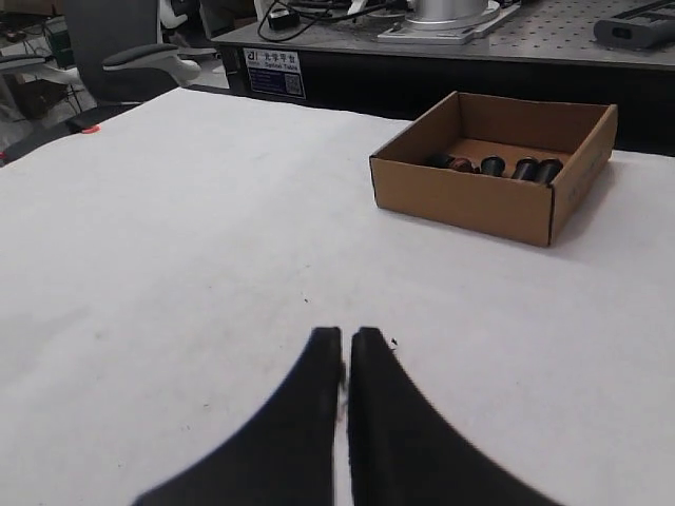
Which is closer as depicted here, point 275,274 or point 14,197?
point 275,274

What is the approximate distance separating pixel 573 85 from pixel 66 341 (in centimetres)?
54.1

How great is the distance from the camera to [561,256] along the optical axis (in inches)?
13.96

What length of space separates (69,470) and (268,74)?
2.039ft

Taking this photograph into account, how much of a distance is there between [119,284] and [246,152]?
0.22 m

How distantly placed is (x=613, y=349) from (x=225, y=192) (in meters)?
0.36

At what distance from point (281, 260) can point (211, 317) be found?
70mm

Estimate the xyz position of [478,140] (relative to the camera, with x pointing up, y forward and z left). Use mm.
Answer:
(91, 533, -139)

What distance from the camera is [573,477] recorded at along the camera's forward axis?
0.767 ft

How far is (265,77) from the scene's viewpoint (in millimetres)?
790

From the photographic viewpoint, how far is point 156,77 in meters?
1.30

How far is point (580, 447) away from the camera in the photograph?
0.803ft

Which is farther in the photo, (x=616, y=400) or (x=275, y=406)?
(x=616, y=400)

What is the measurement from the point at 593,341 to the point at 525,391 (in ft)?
0.18

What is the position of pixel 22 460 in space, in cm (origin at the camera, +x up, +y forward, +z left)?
(-12.9, 29.0, 17.9)

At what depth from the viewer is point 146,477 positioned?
26.9cm

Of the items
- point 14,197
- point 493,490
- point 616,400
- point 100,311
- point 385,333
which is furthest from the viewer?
point 14,197

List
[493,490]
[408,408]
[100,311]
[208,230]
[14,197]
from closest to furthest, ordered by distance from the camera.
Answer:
[493,490]
[408,408]
[100,311]
[208,230]
[14,197]

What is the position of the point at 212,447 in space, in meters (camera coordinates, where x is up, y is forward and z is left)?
(-0.117, 0.277, 0.070)

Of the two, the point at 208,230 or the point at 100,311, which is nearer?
the point at 100,311

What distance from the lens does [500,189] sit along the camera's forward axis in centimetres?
37.1

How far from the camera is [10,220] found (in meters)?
0.53

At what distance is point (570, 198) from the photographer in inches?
14.77
